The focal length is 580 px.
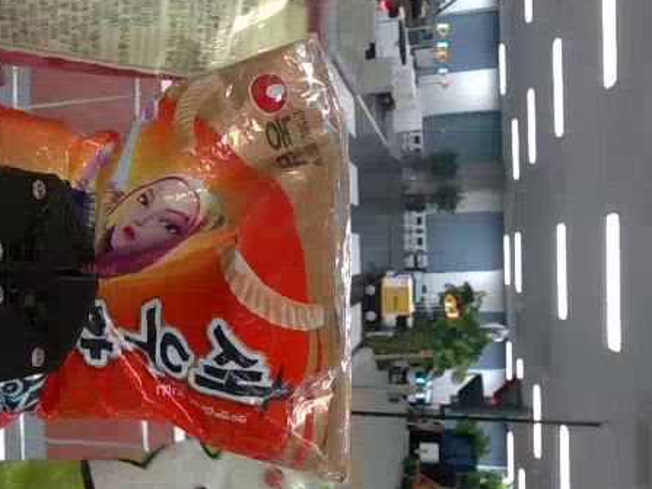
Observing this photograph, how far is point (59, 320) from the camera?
15.0 cm

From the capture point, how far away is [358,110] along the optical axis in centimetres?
650.0

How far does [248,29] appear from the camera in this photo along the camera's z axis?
27.2 cm

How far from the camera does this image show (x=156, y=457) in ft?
0.89

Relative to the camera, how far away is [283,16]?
0.935 feet

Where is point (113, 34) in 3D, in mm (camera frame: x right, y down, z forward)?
(-92, -91, 245)

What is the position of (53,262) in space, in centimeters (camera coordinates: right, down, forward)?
(-7.3, 0.5, 14.8)

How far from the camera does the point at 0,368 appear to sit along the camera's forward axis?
0.13 metres

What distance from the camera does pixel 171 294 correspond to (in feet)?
0.55

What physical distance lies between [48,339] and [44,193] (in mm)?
38

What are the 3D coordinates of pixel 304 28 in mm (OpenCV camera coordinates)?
(-12, -109, 295)

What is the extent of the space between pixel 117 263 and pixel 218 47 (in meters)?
0.14

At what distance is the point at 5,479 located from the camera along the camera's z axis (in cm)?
24.6

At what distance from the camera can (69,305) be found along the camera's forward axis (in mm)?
153
